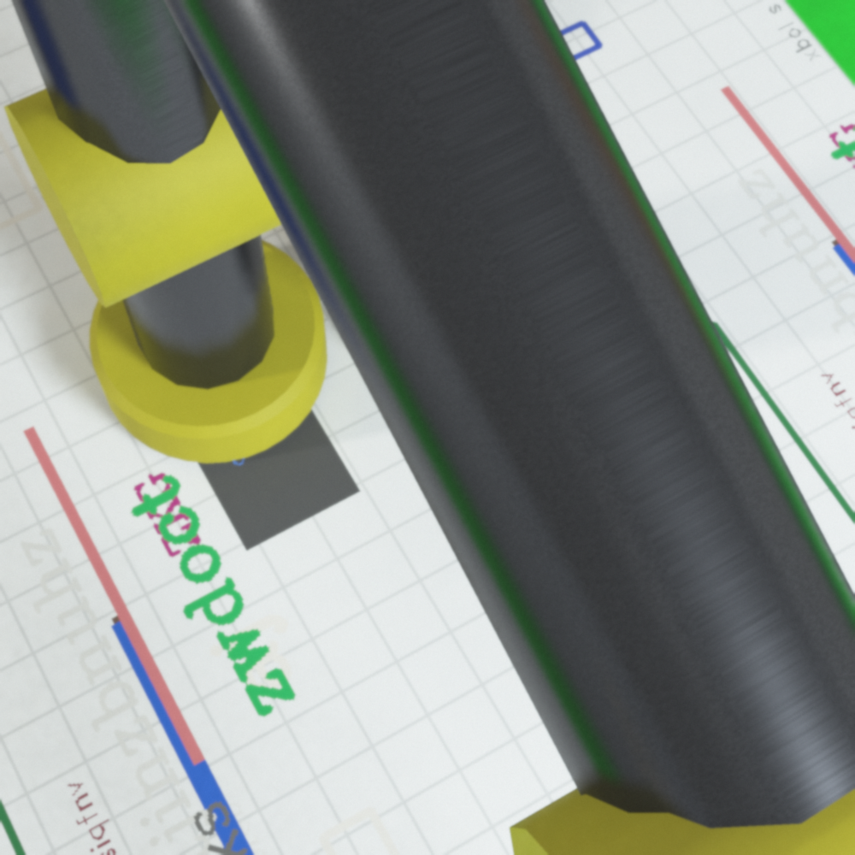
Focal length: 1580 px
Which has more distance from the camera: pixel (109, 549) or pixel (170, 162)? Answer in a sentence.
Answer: Seen from the camera, of pixel (170, 162) and pixel (109, 549) the further one is pixel (109, 549).
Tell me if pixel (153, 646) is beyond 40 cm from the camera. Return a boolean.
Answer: True
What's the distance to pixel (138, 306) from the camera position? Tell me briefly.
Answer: Pixel (138, 306) lies at roughly 61.8 cm from the camera.
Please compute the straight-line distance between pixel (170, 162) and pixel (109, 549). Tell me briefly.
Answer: The distance of pixel (170, 162) from pixel (109, 549) is about 21.4 cm.
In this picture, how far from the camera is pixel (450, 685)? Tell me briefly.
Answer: The photo places pixel (450, 685) at a depth of 65.8 cm.
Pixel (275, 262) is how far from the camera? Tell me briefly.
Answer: In camera coordinates, pixel (275, 262) has a depth of 69.8 cm.
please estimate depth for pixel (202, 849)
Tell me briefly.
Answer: Pixel (202, 849) lies at roughly 63.0 cm from the camera.
